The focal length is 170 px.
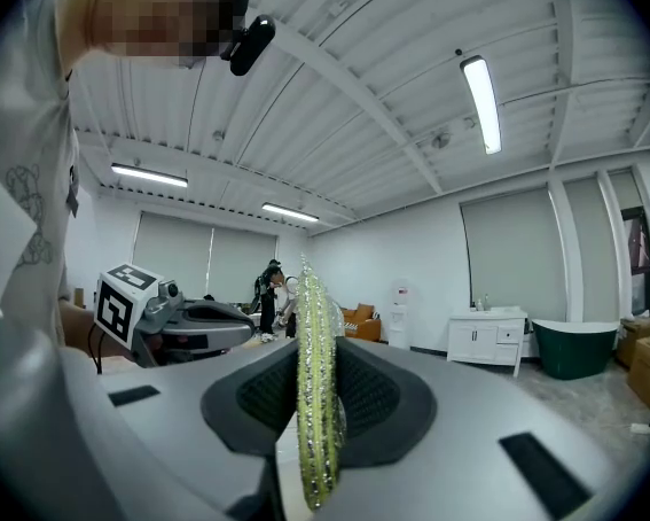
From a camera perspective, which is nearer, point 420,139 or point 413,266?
point 420,139

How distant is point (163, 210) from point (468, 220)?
6.084m

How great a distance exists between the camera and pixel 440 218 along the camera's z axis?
2737 mm

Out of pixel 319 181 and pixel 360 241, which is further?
pixel 360 241

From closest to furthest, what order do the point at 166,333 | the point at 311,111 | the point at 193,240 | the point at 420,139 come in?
the point at 166,333
the point at 311,111
the point at 420,139
the point at 193,240

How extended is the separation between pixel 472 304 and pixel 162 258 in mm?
6134

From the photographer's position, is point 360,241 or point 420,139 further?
point 360,241

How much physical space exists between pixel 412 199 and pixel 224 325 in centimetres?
348.1

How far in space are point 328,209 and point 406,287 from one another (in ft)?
6.885

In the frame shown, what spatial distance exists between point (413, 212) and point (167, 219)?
212.38 inches

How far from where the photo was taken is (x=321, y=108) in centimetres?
137.1

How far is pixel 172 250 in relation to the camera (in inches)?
127.26

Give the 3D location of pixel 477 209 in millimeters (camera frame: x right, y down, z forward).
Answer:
(2557, -829, 2302)

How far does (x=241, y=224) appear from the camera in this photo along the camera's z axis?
162.36 inches

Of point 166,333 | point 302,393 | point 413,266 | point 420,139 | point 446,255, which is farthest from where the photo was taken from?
point 413,266

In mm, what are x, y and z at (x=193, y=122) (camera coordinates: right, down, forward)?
(-1461, -1525, 1311)

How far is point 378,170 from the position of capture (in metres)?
2.373

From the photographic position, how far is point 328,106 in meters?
1.347

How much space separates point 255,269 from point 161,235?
8.179ft

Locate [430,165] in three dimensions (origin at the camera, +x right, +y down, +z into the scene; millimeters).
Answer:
(1544, -1363, 2113)

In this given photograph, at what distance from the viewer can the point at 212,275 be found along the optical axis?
3834 mm

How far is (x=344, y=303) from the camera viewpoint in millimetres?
4180

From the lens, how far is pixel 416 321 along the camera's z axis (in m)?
2.887
